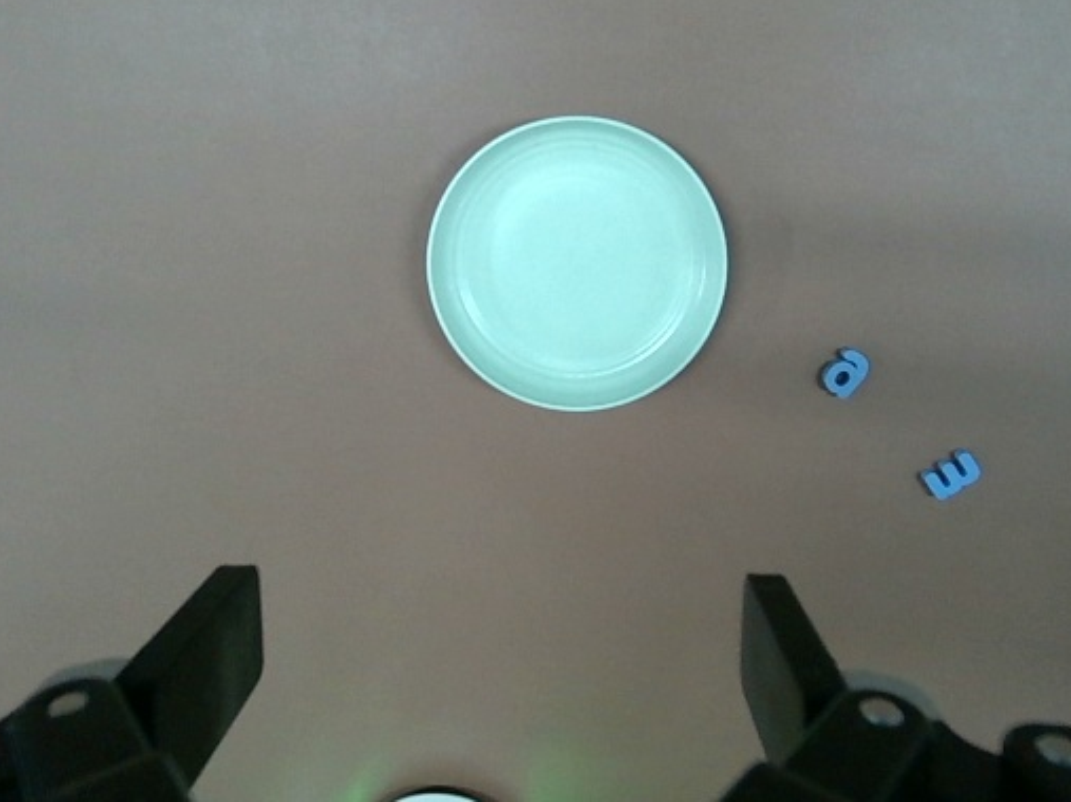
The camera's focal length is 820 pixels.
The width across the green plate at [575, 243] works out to 198 mm.
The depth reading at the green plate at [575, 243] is 561 mm.
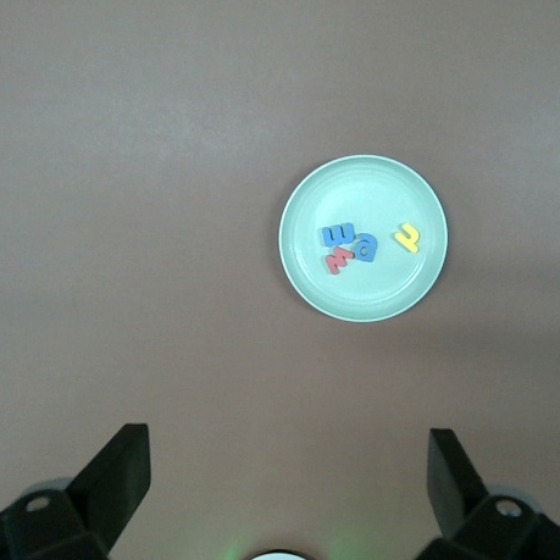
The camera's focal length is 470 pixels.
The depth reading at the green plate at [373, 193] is 572 mm.
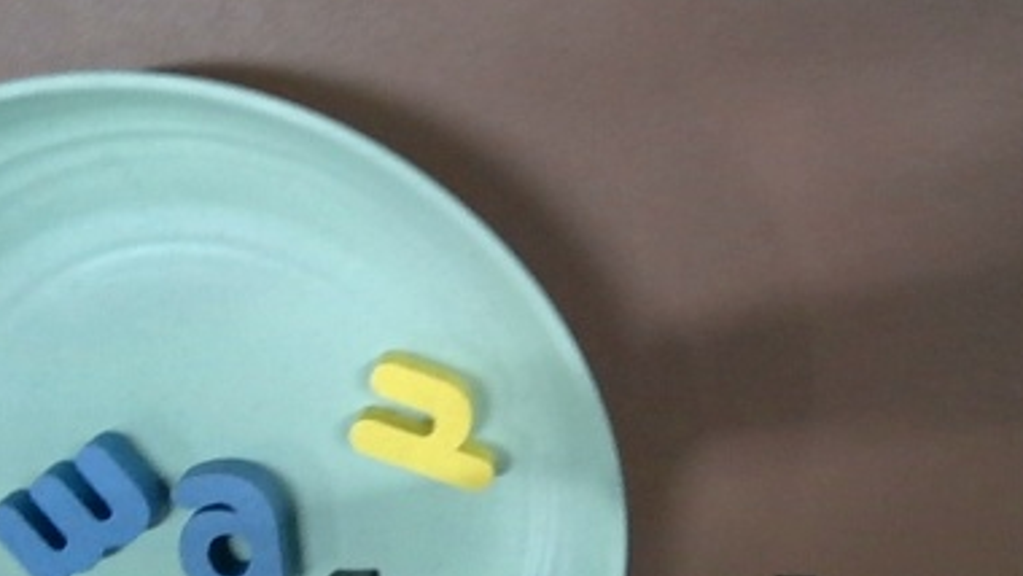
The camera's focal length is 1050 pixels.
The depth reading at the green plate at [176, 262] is 231 mm.
